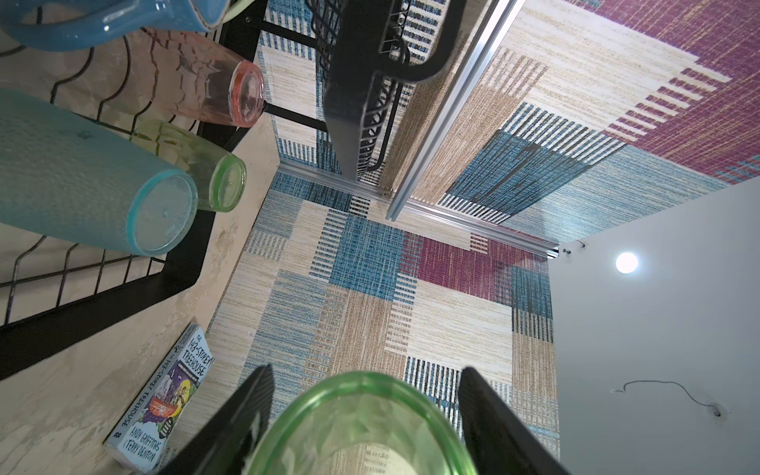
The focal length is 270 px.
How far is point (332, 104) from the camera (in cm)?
11.1
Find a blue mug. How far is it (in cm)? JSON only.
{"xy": [109, 18], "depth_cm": 14.5}
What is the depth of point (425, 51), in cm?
46.3
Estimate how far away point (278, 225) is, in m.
0.793
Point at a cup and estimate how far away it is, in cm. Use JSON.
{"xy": [88, 190], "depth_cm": 14.8}
